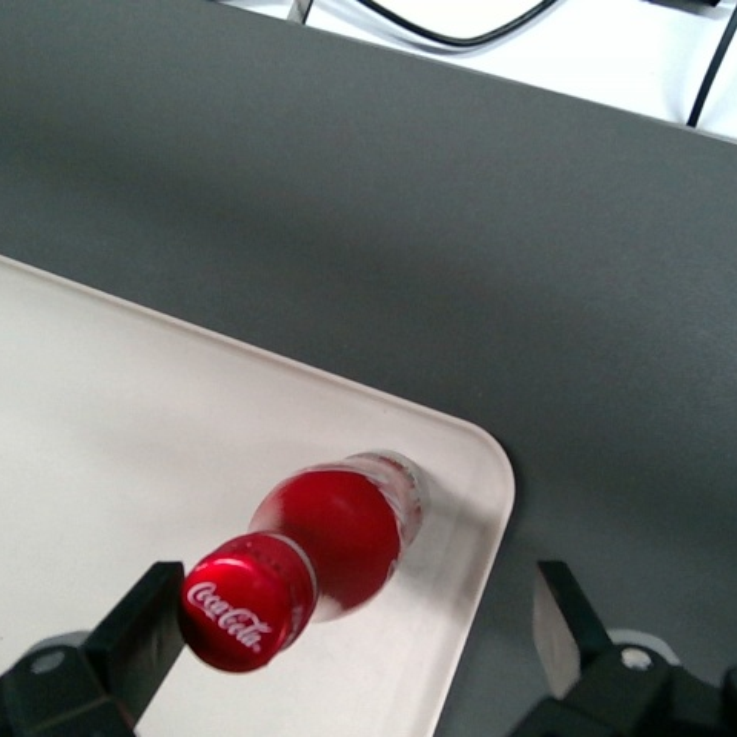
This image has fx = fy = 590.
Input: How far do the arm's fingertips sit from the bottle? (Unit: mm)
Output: 24 mm
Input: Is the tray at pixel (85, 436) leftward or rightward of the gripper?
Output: left
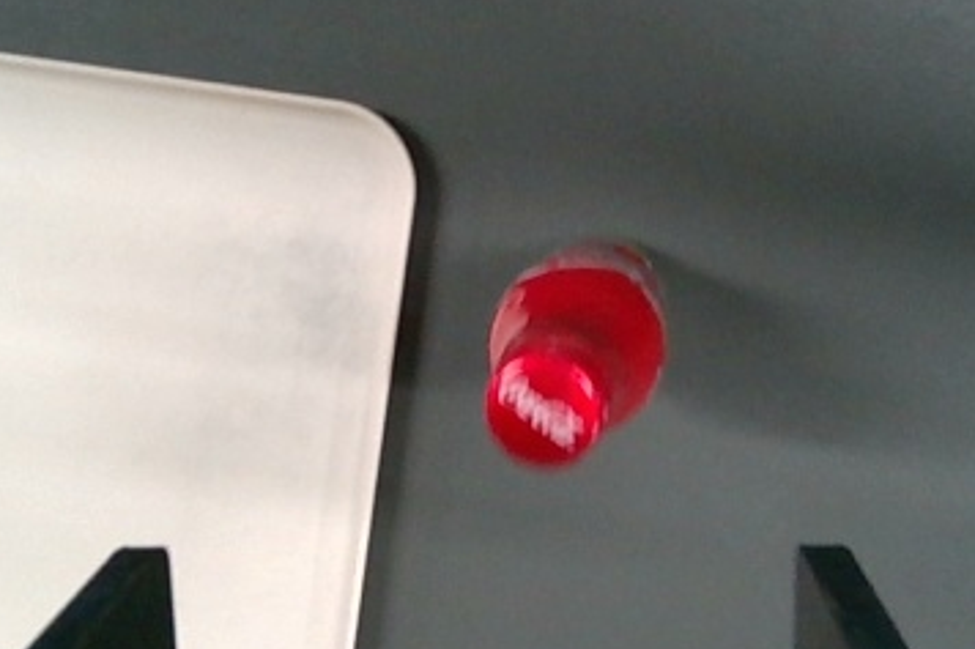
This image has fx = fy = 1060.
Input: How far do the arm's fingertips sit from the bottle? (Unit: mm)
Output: 100 mm
